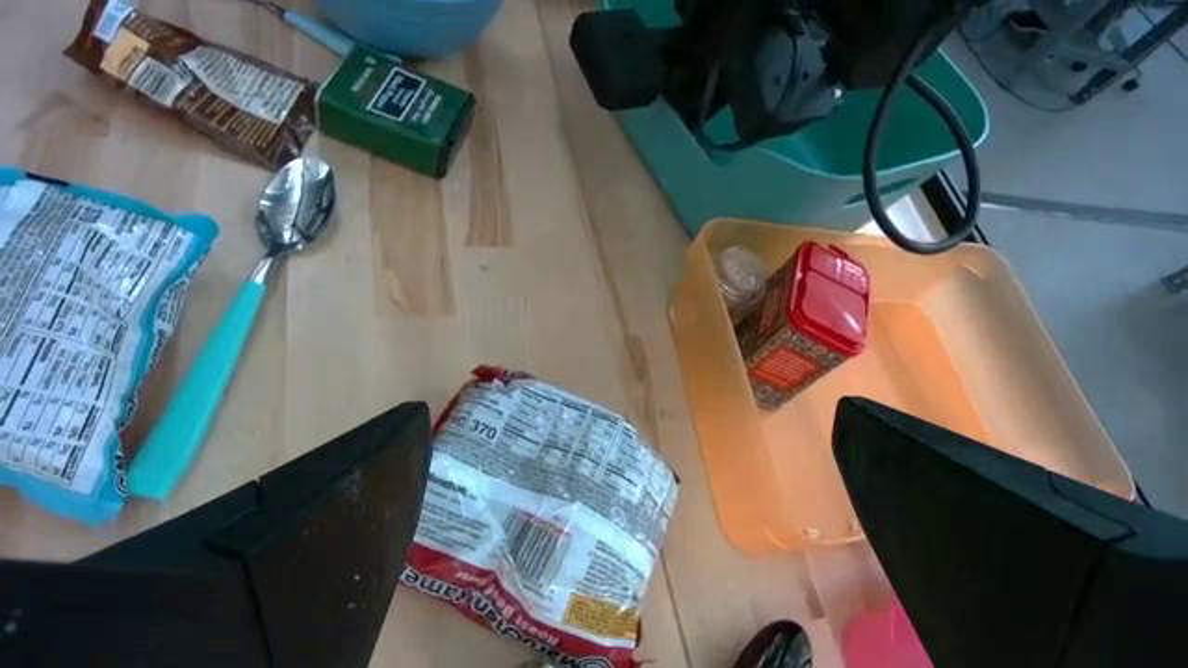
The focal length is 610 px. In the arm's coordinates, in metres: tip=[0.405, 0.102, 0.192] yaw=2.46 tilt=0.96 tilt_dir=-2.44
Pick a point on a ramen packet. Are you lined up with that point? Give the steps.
Ramen packet: pixel (528, 520)
Where the gripper would land if lowered straight down: (509, 594)
Error right in the picture ~ 0.005 m
Error up in the picture ~ 0.029 m
Picture right, in the arm's axes = (cos(yaw), sin(yaw)) = (cos(2.46), sin(2.46)) = (-0.777, 0.630)
Picture up, in the arm's axes = (-sin(yaw), cos(yaw)) = (-0.630, -0.777)
Move = error right * picture right + error up * picture up = 0.005 * (-0.777, 0.630) + 0.029 * (-0.630, -0.777) = (-0.022, -0.019) m
Target = tip + move = (0.405, 0.102) + (-0.022, -0.019) = (0.383, 0.083) m
Length of the move = sqrt((-0.022)**2 + (-0.019)**2) = 0.029 m
Lined up (within 0.02 m)? 0.029 >= 0.02, so no
